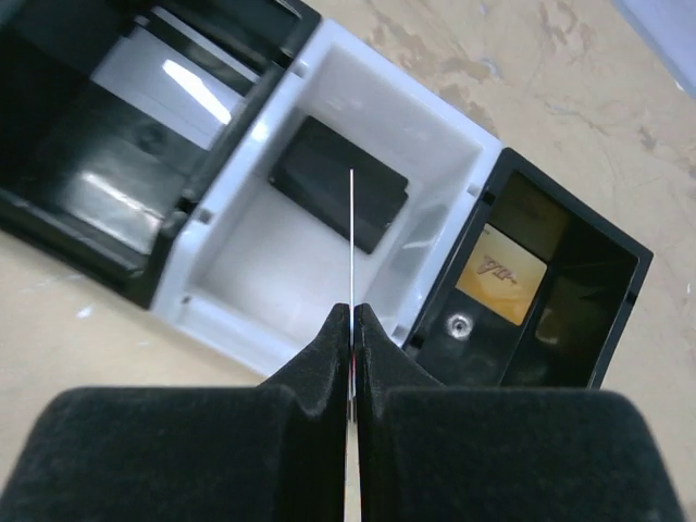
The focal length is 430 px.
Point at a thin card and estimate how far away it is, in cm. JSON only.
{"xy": [352, 234], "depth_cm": 28.9}
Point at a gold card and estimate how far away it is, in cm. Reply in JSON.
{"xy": [500, 275], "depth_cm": 31.8}
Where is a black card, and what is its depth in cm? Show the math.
Position in the image: (326, 174)
Opposite edges: (316, 217), (361, 150)
Size in the image = sqrt((361 - 316)**2 + (217 - 150)**2) = 81 px
Actual size ~ 5.7 cm
Distance = focal length * actual size / size in the image = 430 * 5.7 / 81 = 30.3 cm
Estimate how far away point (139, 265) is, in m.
0.222
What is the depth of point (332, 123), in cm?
28.6
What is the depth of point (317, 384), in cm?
7.9
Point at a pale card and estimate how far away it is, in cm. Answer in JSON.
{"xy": [179, 82], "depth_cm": 27.1}
